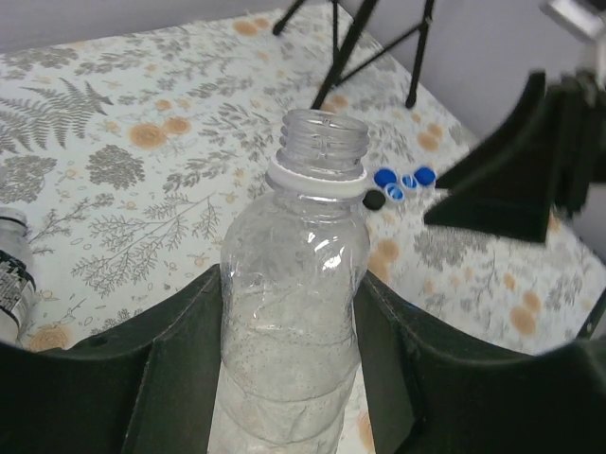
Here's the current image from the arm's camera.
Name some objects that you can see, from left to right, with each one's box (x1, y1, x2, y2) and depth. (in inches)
1. black metal stand: [273, 0, 435, 109]; 17.4 in
2. black bottle cap: [363, 189, 385, 211]; 19.3 in
3. blue bottle cap: [373, 167, 398, 188]; 20.4 in
4. blue bottle cap: [383, 183, 405, 203]; 19.9 in
5. blue bottle cap: [401, 175, 419, 192]; 20.7 in

